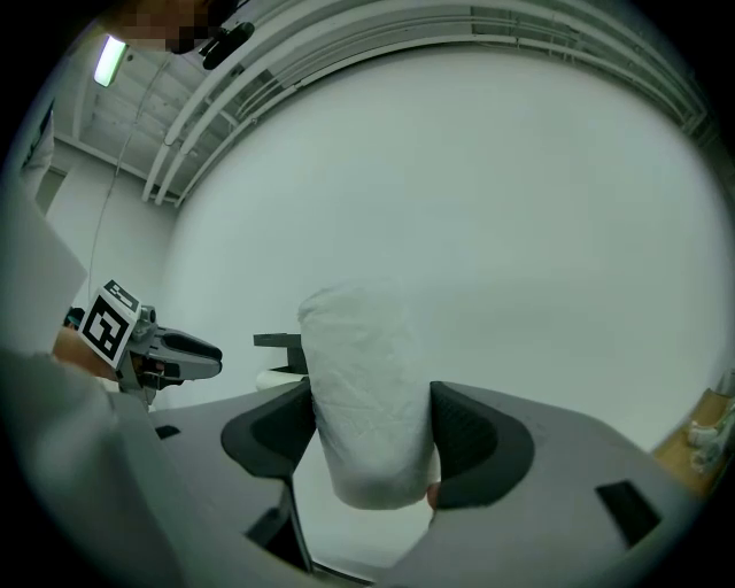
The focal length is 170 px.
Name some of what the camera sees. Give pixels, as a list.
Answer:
- new roll (369, 402)

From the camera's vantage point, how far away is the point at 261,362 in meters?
0.40

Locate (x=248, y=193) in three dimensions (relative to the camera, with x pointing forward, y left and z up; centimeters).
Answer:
(60.3, 53.0, 43.8)

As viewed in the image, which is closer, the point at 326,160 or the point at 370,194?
the point at 370,194

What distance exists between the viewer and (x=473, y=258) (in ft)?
0.89

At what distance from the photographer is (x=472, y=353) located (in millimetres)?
252

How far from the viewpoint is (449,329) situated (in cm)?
27.0

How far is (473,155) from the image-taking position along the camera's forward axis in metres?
0.30

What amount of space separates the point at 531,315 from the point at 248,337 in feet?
2.17

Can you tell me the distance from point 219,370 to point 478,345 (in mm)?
390

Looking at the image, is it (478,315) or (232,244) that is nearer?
(478,315)

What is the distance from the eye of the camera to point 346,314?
7.7 centimetres

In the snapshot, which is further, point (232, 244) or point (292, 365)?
point (232, 244)

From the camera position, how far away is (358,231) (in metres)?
0.35

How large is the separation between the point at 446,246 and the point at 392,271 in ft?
0.36

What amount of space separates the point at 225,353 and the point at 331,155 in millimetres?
736

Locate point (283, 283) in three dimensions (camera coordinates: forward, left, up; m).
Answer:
(0.408, 0.218, 0.027)

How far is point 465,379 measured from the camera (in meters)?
0.25
